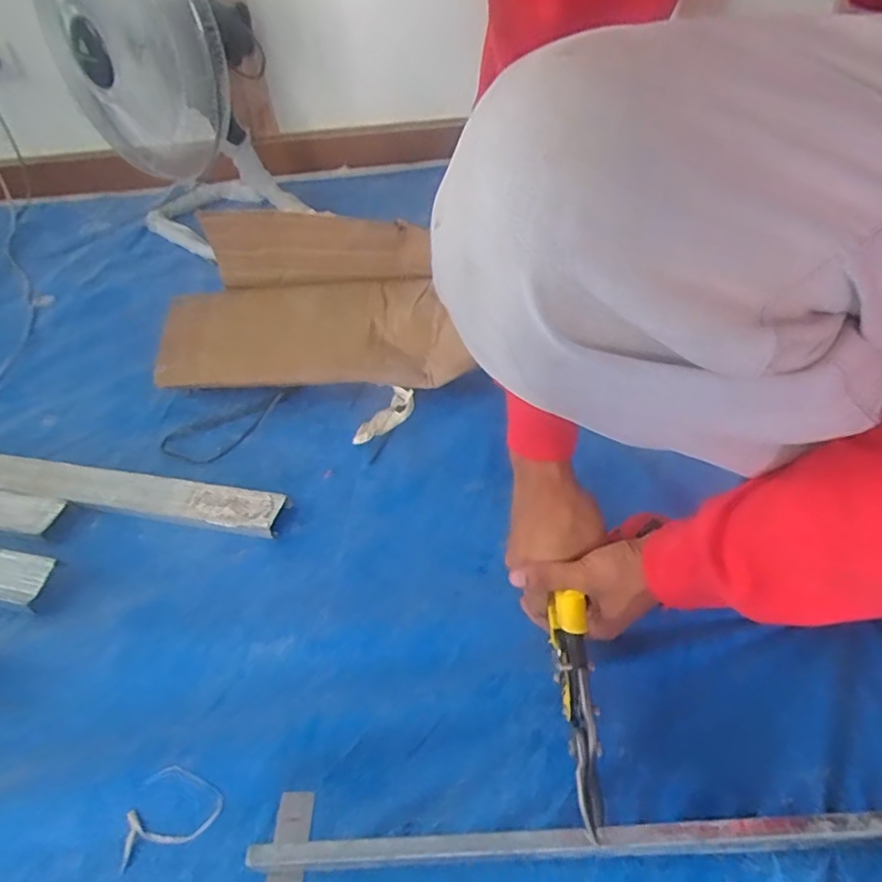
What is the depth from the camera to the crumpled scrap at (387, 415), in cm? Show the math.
Opposite edges: (409, 389), (362, 444)
True size across the view ≈ 9.2 cm
Size in the image = sqrt((409 - 362)^2 + (444 - 389)^2) = 72 px
Focal length ≈ 600 px
Depth = focal length * true size / size in the image = 600 * 9.2 / 72 = 76.7 cm
